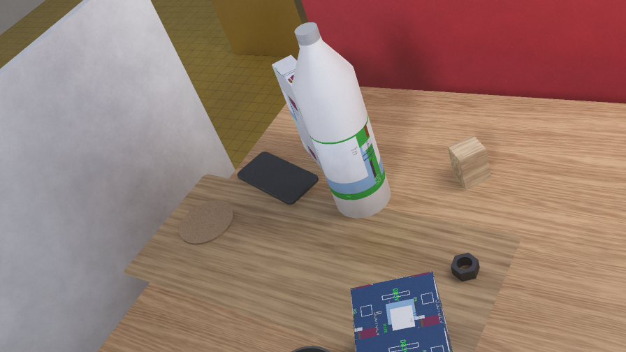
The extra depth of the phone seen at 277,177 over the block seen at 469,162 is 16.6 cm.
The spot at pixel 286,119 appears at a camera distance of 126.9 cm.
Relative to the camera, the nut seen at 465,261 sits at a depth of 89.3 cm.
